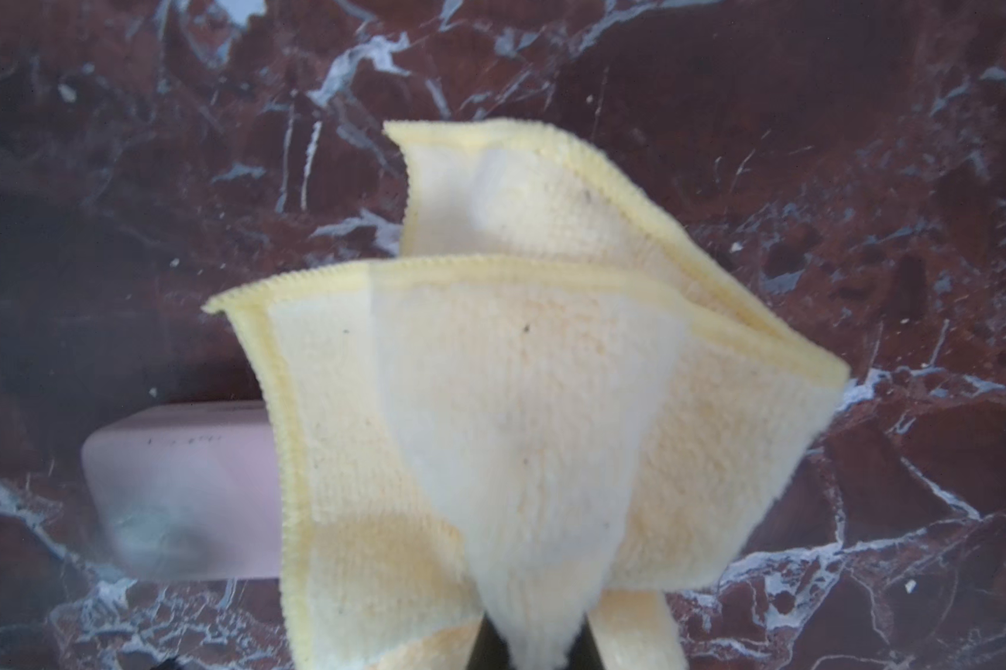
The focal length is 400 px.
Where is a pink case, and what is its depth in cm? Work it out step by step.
Location: (179, 466)
Endpoints: (176, 404), (187, 579)
Size in pixels = √((187 - 176)² + (579 - 404)²) = 175 px
Physical size ≈ 7.1 cm
Distance = focal length × physical size / size in pixels = 400 × 7.1 / 175 = 16.2 cm
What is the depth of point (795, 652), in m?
0.221
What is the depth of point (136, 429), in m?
0.157
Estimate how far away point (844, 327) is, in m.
0.176
